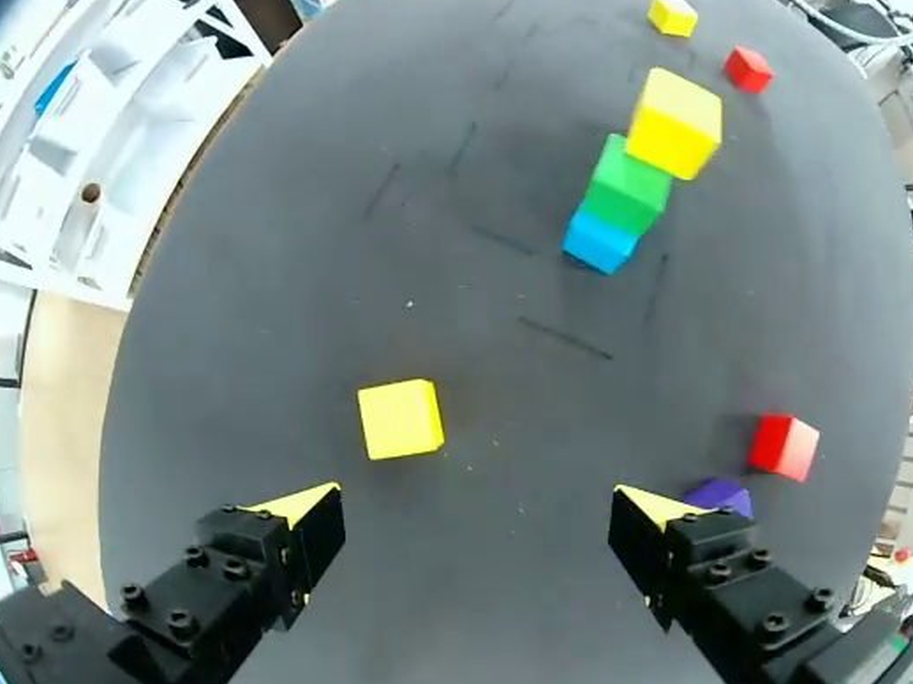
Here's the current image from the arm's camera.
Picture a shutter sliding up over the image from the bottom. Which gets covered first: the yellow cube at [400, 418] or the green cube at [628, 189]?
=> the yellow cube
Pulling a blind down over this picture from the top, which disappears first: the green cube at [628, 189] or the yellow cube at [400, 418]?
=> the green cube
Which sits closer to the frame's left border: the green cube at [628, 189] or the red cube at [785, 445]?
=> the green cube
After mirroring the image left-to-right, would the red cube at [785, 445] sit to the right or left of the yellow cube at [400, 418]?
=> left
